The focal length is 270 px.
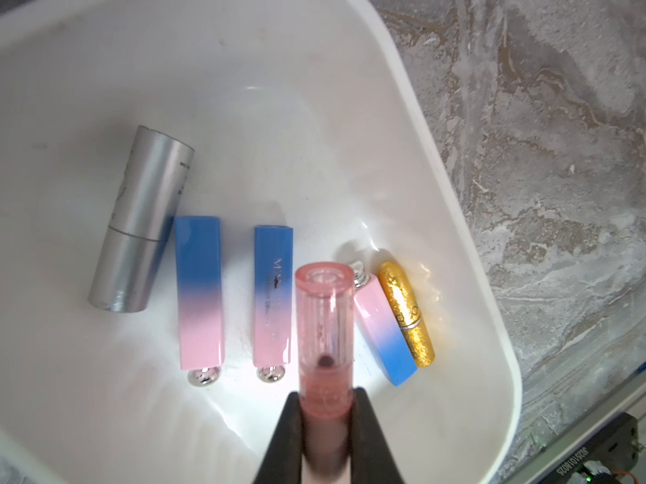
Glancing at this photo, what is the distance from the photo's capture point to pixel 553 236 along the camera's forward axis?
23.2cm

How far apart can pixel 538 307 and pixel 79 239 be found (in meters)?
0.329

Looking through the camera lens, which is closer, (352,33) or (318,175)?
(352,33)

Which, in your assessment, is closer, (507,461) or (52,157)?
(52,157)

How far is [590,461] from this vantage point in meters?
0.278

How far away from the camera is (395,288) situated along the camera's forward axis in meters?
0.163

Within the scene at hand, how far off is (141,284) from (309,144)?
10.1 cm

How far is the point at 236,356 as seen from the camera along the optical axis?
154 millimetres

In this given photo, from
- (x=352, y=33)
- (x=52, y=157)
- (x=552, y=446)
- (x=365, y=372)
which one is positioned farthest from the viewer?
(x=552, y=446)

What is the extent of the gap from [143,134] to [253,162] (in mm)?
48

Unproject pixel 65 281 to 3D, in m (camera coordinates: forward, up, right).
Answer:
(0.125, -0.017, -0.117)

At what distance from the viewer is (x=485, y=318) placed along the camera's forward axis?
12.9 cm

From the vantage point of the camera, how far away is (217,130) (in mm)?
136

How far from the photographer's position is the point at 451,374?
0.598 feet

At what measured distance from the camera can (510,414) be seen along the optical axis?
14.7 cm

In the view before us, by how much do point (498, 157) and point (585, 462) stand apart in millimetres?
322

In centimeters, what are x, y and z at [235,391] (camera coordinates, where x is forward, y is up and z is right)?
(15.7, -8.2, -5.1)

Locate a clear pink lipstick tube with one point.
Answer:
[325, 327]
